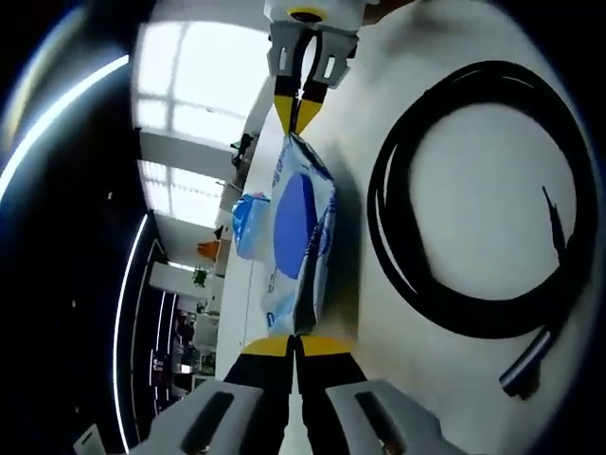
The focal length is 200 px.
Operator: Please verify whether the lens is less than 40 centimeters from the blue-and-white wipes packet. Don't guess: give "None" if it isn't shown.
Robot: Yes
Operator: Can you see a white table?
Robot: Yes
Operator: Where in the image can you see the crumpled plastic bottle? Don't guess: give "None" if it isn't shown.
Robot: None
